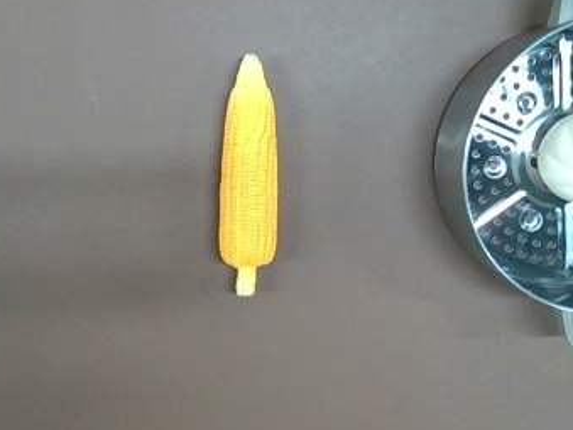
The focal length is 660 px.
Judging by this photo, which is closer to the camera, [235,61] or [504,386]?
[235,61]

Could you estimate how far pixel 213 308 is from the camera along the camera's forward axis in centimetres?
60.9

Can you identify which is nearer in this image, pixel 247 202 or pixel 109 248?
pixel 247 202

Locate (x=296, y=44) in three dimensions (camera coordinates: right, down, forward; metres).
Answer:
(0.008, -0.147, 0.572)

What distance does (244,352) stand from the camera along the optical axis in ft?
2.031

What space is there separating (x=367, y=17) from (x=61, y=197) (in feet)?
1.028

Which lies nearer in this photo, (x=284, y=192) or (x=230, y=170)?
(x=230, y=170)

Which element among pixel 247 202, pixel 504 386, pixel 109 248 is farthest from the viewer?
pixel 504 386

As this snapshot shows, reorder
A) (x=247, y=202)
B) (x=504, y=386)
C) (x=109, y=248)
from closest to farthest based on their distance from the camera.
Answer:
(x=247, y=202) → (x=109, y=248) → (x=504, y=386)

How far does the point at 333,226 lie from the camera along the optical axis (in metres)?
0.603

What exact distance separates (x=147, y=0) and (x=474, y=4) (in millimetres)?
279

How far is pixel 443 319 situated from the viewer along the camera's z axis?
0.627 metres

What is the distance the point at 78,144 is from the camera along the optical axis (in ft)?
1.881

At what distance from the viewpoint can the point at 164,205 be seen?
0.589 meters

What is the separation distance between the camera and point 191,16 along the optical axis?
561 millimetres

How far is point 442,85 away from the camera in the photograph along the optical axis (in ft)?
1.927

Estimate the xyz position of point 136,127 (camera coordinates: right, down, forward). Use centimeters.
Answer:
(-13.5, -7.8, 57.5)

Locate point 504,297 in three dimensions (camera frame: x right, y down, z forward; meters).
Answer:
(0.201, 0.077, 0.627)

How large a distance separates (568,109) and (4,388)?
0.579m

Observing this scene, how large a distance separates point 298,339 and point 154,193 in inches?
7.55

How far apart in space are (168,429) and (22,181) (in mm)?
274

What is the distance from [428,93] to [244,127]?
0.547 ft

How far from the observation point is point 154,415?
0.623m
